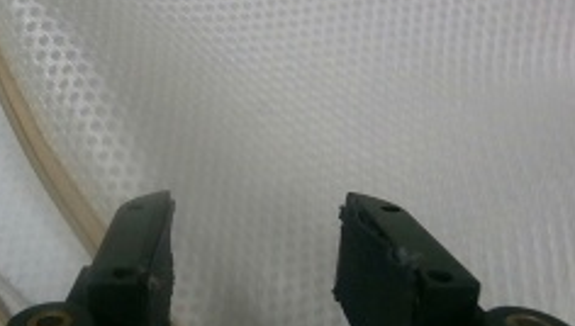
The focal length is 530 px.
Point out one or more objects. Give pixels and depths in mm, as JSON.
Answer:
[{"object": "cloth", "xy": [442, 69], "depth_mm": 218}]

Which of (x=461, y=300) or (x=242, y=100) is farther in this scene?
(x=242, y=100)

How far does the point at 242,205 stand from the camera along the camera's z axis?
164mm

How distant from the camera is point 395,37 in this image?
0.715 ft

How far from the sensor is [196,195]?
15.9cm

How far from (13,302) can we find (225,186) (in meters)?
0.071

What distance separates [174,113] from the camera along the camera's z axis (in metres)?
0.173

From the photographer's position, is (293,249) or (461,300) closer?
(461,300)

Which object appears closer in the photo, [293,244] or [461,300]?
[461,300]

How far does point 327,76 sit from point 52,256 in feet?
0.392

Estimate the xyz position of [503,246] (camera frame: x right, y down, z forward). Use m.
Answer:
(0.068, 0.027, 0.180)

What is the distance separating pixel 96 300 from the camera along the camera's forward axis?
7.1 centimetres

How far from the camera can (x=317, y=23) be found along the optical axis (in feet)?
0.700

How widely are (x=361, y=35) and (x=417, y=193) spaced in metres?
0.067

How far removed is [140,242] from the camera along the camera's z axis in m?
0.083

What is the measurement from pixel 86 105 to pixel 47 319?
9.9 centimetres

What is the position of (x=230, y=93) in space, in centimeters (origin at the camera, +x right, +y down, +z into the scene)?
(-2.1, -2.5, 19.1)

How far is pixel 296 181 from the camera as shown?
0.177 m
